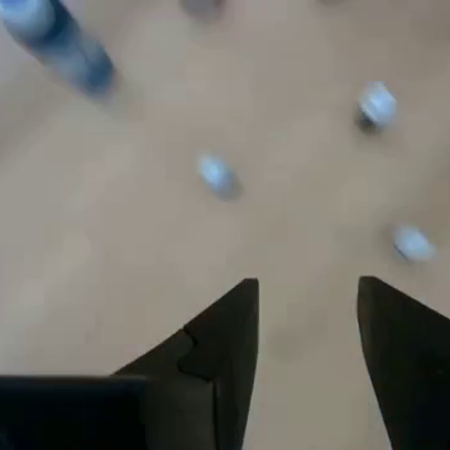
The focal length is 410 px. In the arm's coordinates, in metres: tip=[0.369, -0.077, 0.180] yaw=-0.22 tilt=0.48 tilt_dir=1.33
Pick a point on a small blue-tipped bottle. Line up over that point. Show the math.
Small blue-tipped bottle: pixel (41, 23)
Spot straight below the gripper: (283, 291)
Offset right in the picture ≈ -0.137 m
Offset up in the picture ≈ 0.151 m
Picture right, in the arm's axes = (cos(yaw), sin(yaw)) = (cos(-0.22), sin(-0.22)) = (0.976, -0.218)
Picture up, in the arm's axes = (-sin(yaw), cos(yaw)) = (0.218, 0.976)
Move = offset right × picture right + offset up × picture up = -0.137 × (0.976, -0.218) + 0.151 × (0.218, 0.976) = (-0.101, 0.177) m
Goal = tip + move = (0.369, -0.077) + (-0.101, 0.177) = (0.268, 0.100) m
Distance to move = √((-0.101)² + 0.177²) = 0.204 m
Lined up to begin with (within 0.02 m)? 0.204 ≥ 0.02, so no
